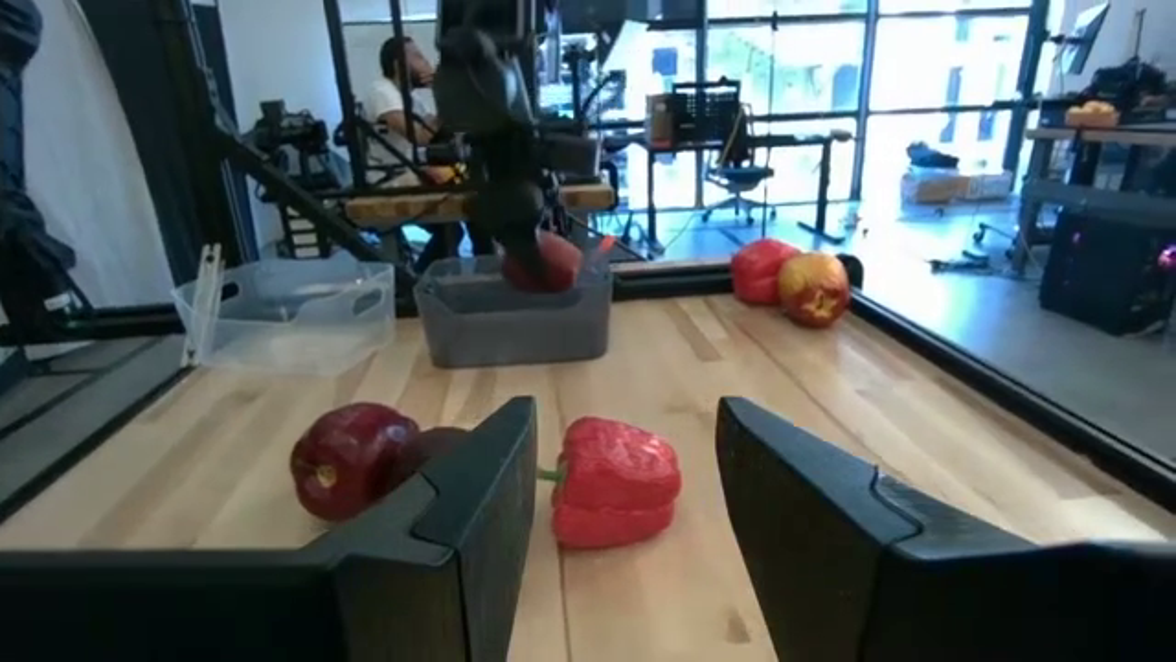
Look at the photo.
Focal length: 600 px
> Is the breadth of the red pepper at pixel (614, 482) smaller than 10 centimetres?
yep
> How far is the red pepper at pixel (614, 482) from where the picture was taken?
331 millimetres
